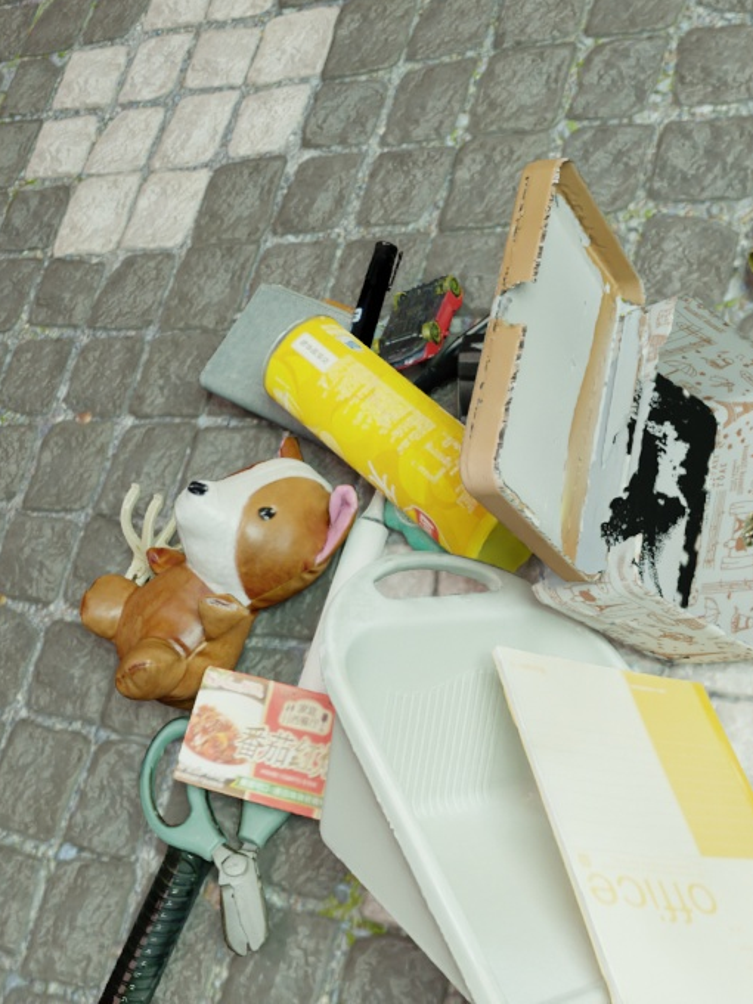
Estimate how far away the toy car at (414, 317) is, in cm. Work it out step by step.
Edge pixels: (438, 277), (402, 371)
True size parallel to the image plane ≈ 7.1 cm
Size in pixels = √((438 - 402)² + (371 - 277)²) = 101 px
Focal length ≈ 1350 px
Distance = focal length × true size / size in pixels = 1350 × 7.1 / 101 = 94.9 cm
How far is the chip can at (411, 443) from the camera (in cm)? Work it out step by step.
Edge pixels: (279, 339), (529, 557)
True size parallel to the image plane ≈ 21.2 cm
Size in pixels = √((529 - 279)² + (557 - 339)²) = 332 px
Distance = focal length × true size / size in pixels = 1350 × 21.2 / 332 = 86.2 cm
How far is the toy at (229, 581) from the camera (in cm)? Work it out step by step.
Edge pixels: (316, 470), (115, 687)
True size parallel to the image plane ≈ 20.0 cm
Size in pixels = √((316 - 115)² + (687 - 470)²) = 296 px
Distance = focal length × true size / size in pixels = 1350 × 20.0 / 296 = 91.2 cm
